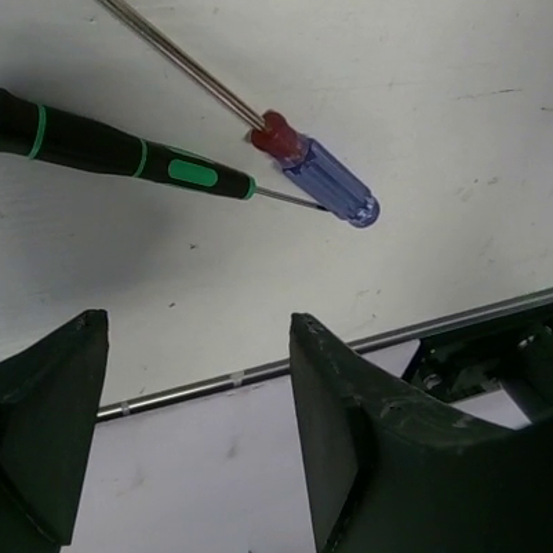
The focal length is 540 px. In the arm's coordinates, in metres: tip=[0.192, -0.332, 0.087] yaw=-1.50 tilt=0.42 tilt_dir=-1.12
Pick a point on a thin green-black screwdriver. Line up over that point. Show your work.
Thin green-black screwdriver: at (22, 127)
Where the gripper would land: (128, 186)
Gap right in the image ≈ -0.031 m
Gap up in the image ≈ 0.037 m
Image right, in the arm's axes = (cos(yaw), sin(yaw)) = (cos(-1.50), sin(-1.50)) = (0.071, -0.997)
Image up, in the arm's axes = (-sin(yaw), cos(yaw)) = (0.997, 0.071)
Move = gap right * image right + gap up * image up = -0.031 * (0.071, -0.997) + 0.037 * (0.997, 0.071) = (0.035, 0.034) m
Target = tip + move = (0.192, -0.332) + (0.035, 0.034) = (0.227, -0.298) m
Distance to move = sqrt(0.035^2 + 0.034^2) = 0.049 m
Lined up to begin with (within 0.02 m)? 0.049 >= 0.02, so no
